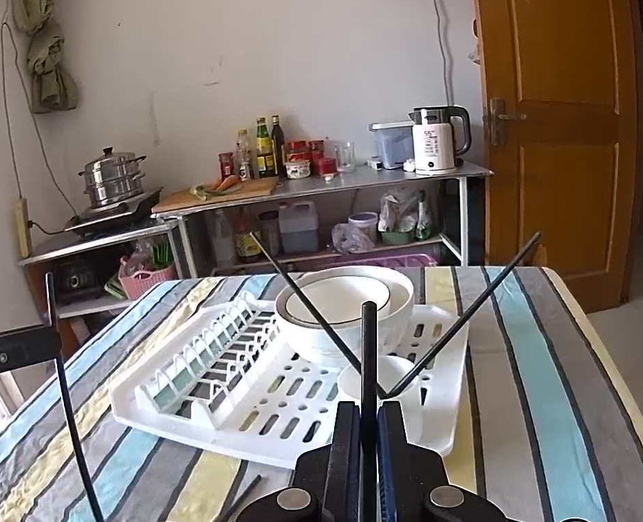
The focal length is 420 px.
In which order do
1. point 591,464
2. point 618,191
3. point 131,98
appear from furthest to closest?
point 131,98, point 618,191, point 591,464

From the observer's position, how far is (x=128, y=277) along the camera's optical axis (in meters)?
1.474

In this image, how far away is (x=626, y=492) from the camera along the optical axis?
23.4 cm

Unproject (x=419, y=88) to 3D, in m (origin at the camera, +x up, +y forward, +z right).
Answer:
(0.772, 1.734, 0.412)

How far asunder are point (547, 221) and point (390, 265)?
2.284 feet

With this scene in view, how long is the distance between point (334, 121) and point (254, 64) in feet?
1.437

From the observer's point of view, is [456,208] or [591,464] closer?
[591,464]

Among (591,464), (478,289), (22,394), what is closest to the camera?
(591,464)

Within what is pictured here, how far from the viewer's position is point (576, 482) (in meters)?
0.262

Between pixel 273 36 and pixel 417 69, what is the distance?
642 mm

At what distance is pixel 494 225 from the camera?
1578 millimetres

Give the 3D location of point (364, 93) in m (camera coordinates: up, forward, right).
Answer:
(0.735, 1.737, 0.171)

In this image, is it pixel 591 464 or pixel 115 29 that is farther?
pixel 115 29

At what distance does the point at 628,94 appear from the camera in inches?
54.28

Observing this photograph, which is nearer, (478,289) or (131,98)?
(478,289)

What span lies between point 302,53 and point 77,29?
1.124 m

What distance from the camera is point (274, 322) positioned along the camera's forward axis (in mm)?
587

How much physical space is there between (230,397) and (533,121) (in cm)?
152.2

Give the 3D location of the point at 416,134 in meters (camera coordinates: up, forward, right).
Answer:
(0.448, 1.416, 0.323)

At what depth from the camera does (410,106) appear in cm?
175.7

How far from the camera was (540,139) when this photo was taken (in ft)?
4.773

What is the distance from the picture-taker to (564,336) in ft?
1.503
